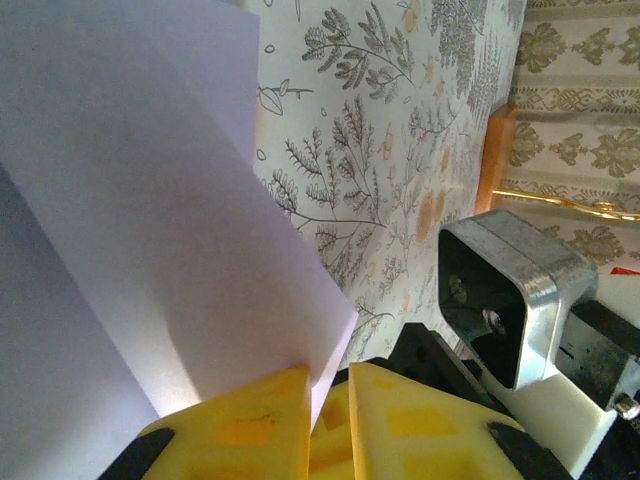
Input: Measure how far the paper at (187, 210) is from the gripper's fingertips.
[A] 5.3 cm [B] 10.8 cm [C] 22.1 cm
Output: A
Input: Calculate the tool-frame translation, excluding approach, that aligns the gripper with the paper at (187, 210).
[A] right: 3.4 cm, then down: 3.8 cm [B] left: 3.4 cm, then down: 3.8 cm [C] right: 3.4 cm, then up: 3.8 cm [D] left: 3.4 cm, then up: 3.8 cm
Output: D
